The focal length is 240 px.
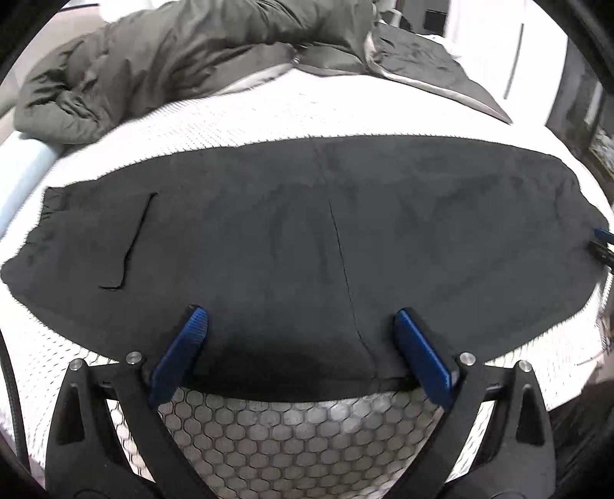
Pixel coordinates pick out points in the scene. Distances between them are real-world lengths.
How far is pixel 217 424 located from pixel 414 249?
0.17 m

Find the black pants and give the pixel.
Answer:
(307, 238)

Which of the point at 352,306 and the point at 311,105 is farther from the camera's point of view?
the point at 311,105

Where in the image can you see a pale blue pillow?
[19, 173]

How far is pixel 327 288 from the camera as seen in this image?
0.14 metres

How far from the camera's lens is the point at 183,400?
0.339 ft

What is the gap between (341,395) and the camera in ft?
0.35

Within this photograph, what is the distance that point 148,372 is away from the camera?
0.06 m

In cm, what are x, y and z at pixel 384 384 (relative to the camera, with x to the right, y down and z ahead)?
(4.7, 7.8, 10.6)

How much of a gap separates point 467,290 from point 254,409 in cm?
15.7

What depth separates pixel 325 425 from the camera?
0.324ft

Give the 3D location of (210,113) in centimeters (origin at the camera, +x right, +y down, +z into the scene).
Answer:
(-17.5, -25.6, 38.9)

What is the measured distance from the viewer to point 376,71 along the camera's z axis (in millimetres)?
501

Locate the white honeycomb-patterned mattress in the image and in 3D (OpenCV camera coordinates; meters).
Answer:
(288, 434), at (-0.006, 0.103, 0.096)

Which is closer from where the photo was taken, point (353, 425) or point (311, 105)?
point (353, 425)

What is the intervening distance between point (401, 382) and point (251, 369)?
8.5 cm

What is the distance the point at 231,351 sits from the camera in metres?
0.12

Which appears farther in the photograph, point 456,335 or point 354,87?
point 354,87

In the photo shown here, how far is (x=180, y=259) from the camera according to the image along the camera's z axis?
0.15 metres

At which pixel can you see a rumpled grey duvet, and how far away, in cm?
(184, 58), 34.3 cm

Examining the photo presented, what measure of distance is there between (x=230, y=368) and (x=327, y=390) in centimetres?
5.4
